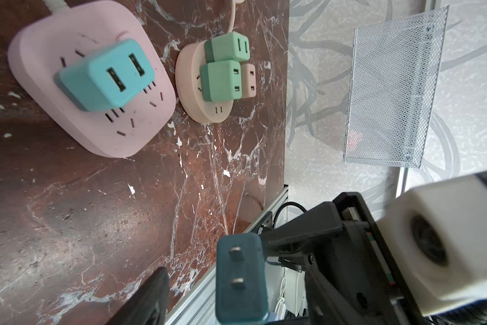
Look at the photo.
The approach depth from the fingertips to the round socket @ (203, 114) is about 7.8 in.
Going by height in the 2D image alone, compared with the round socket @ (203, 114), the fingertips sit lower.
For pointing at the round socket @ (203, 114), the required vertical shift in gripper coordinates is up.
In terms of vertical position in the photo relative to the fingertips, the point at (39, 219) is further up.
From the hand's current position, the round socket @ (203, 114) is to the left.
